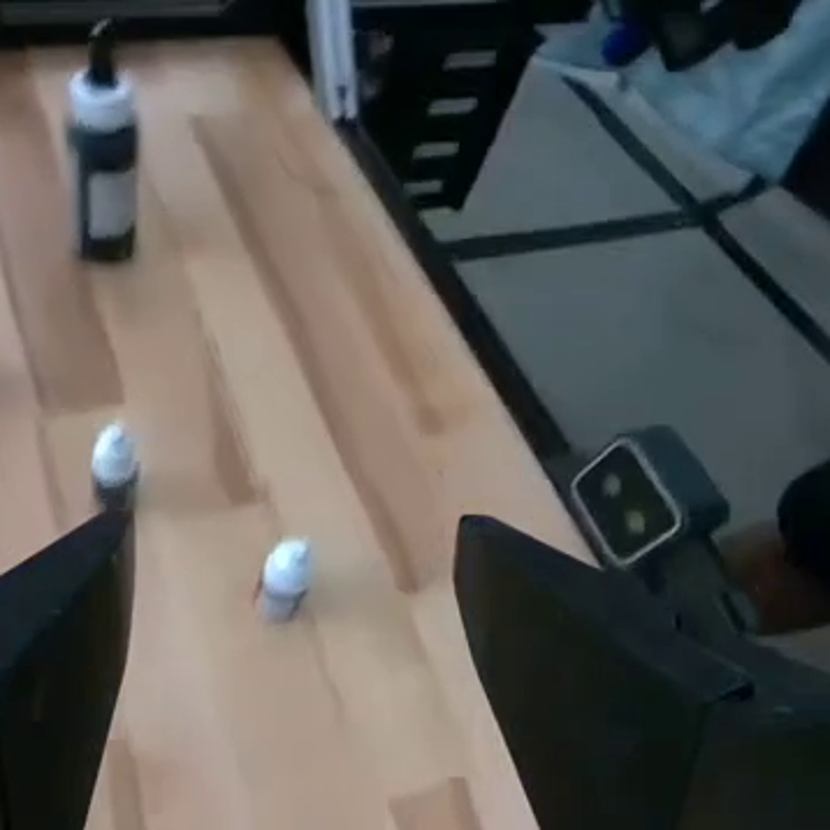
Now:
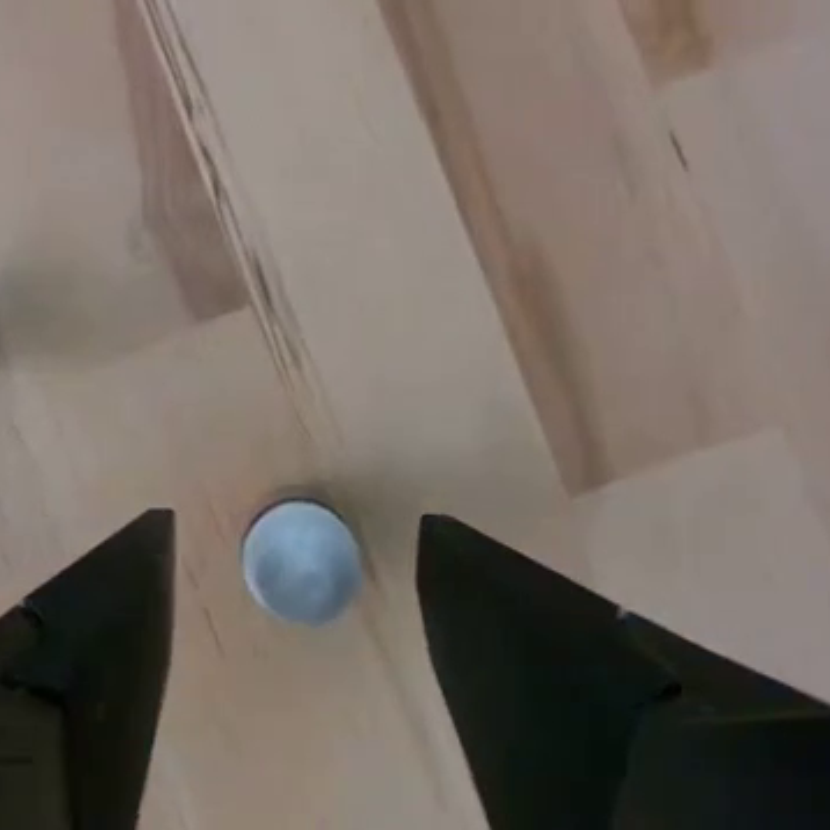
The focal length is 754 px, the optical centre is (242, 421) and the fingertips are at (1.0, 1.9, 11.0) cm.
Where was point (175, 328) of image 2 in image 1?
[223, 508]
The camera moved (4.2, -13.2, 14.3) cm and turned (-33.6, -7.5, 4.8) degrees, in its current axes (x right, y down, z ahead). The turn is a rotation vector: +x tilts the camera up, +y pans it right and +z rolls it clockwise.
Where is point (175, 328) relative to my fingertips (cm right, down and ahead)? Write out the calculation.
Same point in image 1: (223, 508)
Lens distortion: small
Without the rotation = (223, 508) rotated by (33.6, 7.5, -4.8) degrees = (316, 32)
Shift in y = 32 - 328 = -296 px
Pixels from centre = 32 - 421 = -389 px
Depth = (focal length * move down - pixels from centre * move ahead) / shift = (754 * (-13.2) - (-389) * 14.3) / (-296) = (-9952.8 - (-5562.7)) / (-296) = -4390.1 / (-296) = 14.8 cm
Right of the camera = (x - centre x) * depth / focal length = (175 - 242) * 14.8 / 754 = -1.3 cm
Down from the camera = (y - centre y) * depth / focal length = (328 - 421) * 14.8 / 754 = -1.8 cm
Offset = (right, down, depth) - fingertips = (-1.3, -1.8, 14.8) - (1.0, 1.9, 11.0) = (-2.3, -3.7, 3.8) cm
Between the fingers? no
